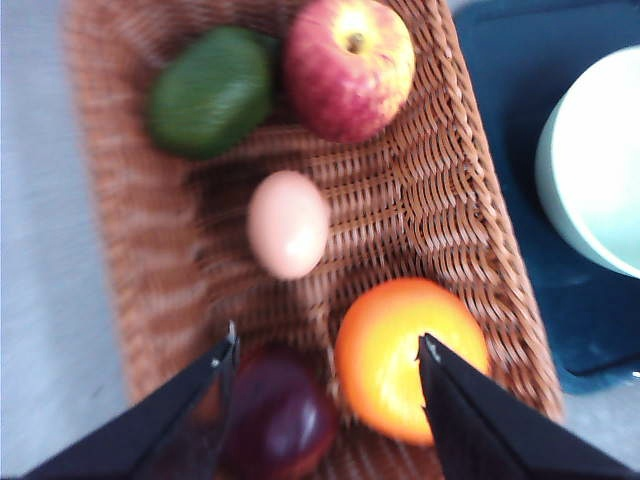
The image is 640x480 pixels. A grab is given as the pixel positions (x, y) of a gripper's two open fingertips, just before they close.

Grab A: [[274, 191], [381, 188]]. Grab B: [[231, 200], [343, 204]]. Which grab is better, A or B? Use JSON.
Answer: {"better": "B", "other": "finger_hits_object"}

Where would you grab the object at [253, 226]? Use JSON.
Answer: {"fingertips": [[231, 227], [342, 230]]}

